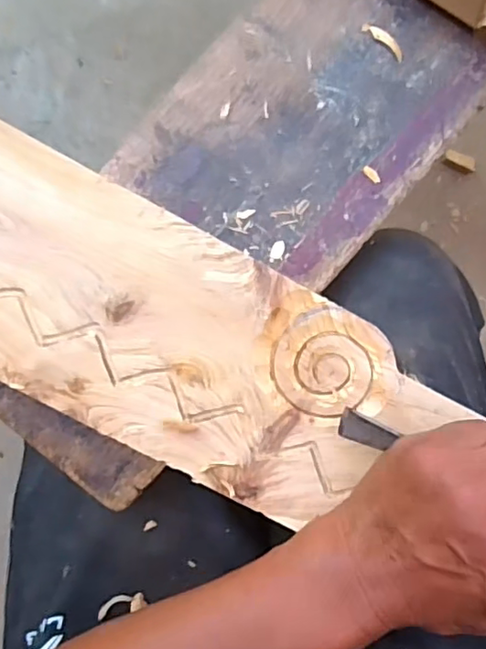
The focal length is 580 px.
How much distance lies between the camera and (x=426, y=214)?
2.877 ft

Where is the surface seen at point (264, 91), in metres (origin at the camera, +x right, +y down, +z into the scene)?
(0.015, -0.143, 0.362)

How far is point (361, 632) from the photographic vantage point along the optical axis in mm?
267

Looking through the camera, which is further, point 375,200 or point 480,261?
point 480,261

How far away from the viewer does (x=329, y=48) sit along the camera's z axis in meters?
0.361

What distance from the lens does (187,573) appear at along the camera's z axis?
1.340 feet

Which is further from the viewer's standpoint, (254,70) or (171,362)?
(254,70)

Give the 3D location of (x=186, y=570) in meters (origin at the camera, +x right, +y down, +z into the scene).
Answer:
(-0.038, 0.172, 0.409)

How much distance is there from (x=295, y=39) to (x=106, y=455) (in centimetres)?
28.0

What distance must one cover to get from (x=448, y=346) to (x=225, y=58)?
0.227 meters

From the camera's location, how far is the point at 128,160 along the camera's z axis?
361 millimetres

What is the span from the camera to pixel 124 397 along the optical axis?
1.027 ft

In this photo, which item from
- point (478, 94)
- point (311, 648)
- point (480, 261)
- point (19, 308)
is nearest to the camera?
point (311, 648)

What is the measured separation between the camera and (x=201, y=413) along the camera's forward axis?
1.028 ft

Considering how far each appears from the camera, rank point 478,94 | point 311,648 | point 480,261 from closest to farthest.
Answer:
point 311,648 → point 478,94 → point 480,261

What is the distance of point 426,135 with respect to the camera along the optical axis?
1.183ft

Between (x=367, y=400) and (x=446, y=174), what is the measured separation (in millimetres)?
689

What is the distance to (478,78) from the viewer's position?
36.0 cm

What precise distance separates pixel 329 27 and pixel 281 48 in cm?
3.3

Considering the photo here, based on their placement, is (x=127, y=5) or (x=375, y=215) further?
(x=127, y=5)

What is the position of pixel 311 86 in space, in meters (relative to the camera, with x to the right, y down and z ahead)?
(0.044, -0.148, 0.362)

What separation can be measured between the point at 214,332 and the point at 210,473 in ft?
0.246

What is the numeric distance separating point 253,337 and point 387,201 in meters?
0.131
